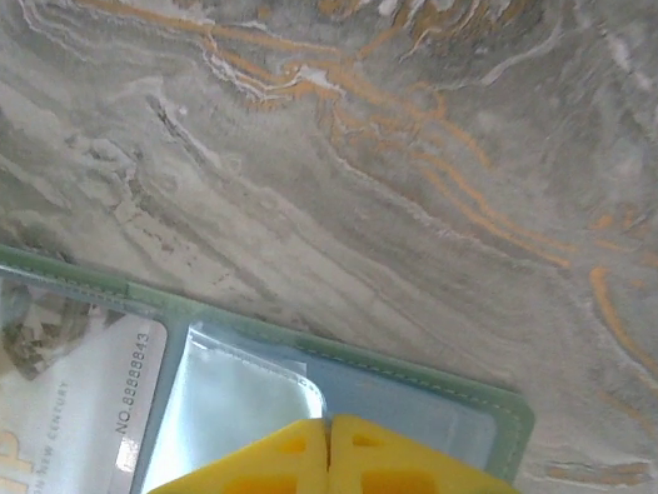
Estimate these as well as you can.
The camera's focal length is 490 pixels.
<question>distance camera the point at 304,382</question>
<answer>About 4.6 in from the camera.</answer>
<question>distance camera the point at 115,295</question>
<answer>About 4.7 in from the camera.</answer>
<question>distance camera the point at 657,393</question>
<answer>About 4.5 in from the camera.</answer>
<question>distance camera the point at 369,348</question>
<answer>About 4.6 in from the camera.</answer>
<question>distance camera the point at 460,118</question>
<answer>About 4.4 in from the camera.</answer>
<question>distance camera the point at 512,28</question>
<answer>About 4.3 in from the camera.</answer>
